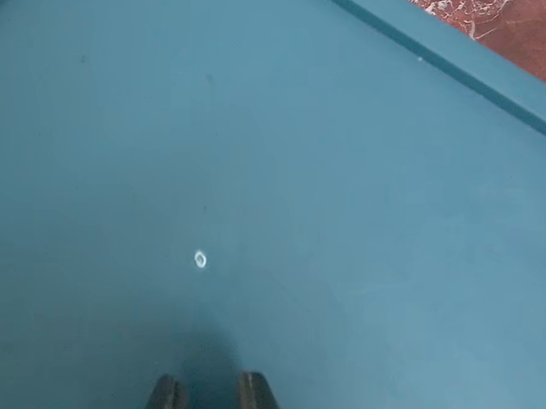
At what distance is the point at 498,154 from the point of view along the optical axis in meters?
0.121

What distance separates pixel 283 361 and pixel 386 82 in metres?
0.076

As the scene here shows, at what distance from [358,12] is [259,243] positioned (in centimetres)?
7.1

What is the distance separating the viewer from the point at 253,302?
105mm

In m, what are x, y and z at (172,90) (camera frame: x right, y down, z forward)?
(-0.030, -0.031, 0.114)

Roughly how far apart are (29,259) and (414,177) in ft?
0.340

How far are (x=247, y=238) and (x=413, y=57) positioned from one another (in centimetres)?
7.0

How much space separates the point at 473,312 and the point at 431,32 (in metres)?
0.071

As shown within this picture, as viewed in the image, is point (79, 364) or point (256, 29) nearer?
point (79, 364)

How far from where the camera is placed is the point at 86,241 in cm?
10.3

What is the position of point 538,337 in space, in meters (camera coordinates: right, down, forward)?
(0.061, 0.029, 0.113)

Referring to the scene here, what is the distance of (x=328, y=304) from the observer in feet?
0.354

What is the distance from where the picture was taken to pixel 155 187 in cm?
10.8

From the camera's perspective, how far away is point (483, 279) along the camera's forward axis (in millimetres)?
114

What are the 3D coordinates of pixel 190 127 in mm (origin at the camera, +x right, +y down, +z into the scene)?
(-24, -21, 113)

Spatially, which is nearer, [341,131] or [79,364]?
[79,364]

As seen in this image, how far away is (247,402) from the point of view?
0.088 meters

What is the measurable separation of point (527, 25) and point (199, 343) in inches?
16.62

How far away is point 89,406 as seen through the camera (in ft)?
0.314

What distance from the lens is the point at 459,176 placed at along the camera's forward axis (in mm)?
119
